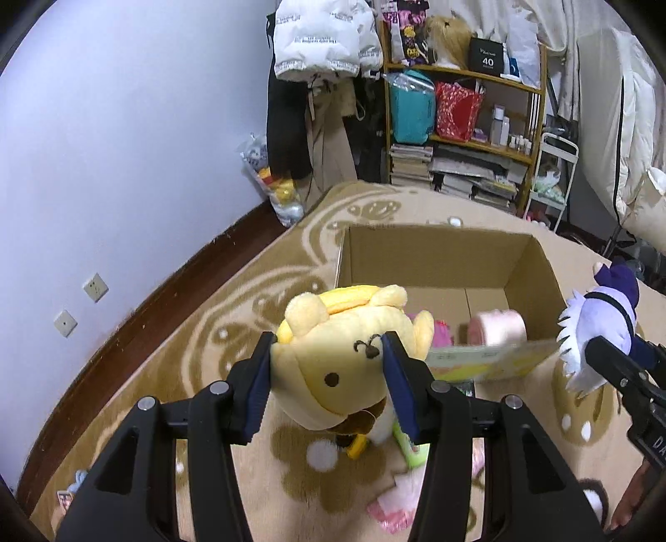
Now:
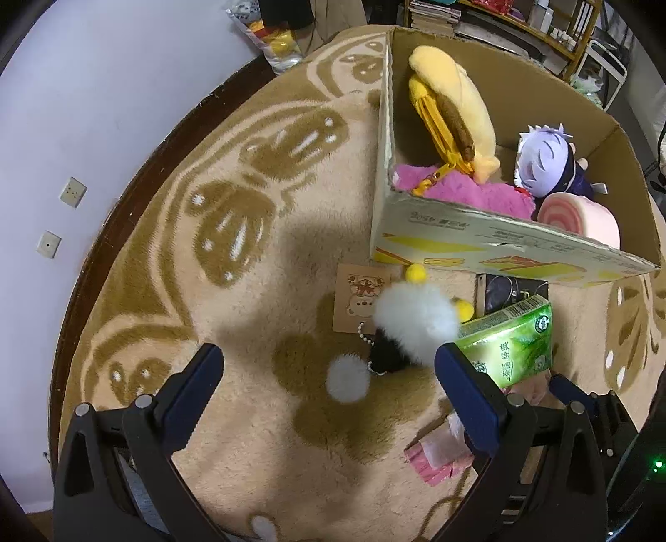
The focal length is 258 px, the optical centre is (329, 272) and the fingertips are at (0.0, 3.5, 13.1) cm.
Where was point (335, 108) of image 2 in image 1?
[319, 274]
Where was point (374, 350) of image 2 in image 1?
[339, 436]
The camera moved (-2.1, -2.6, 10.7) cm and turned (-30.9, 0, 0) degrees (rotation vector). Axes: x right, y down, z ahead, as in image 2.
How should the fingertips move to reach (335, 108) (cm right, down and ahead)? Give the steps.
Same point in image 1: (319, 274)
Lens distortion: significant, but it mostly cancels in the depth
With the camera's turn undone = (319, 274) rotated by (30.9, 0, 0) degrees = (317, 120)
Shift in x = 317 - 335 = -18 px
Pixels from centre = 317 - 329 = -12 px
Depth = (focal length · move right - pixels from centre · move ahead) / shift = (258 · (-2.1) - (-12) · 10.7) / (-18) = (-541.8 - (-128.4)) / (-18) = -413.4 / (-18) = 23.0 cm
Right of the camera ≈ 0.6 cm
Down from the camera ≈ -17.1 cm
From the fingertips = (right, down, depth) - fingertips = (0.6, -17.1, 23.0) - (0.0, 3.5, 13.1) = (0.6, -20.6, 9.9) cm
Between the fingers? no
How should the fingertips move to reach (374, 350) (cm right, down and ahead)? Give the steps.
Same point in image 1: (339, 436)
Lens distortion: too large to triangulate
Depth ≈ 15.7 cm
Right of the camera ≈ 2.9 cm
Down from the camera ≈ 4.9 cm
From the fingertips = (right, down, depth) - fingertips = (2.9, 4.9, 15.7) - (0.0, 3.5, 13.1) = (2.9, 1.4, 2.6) cm
Between the fingers? no
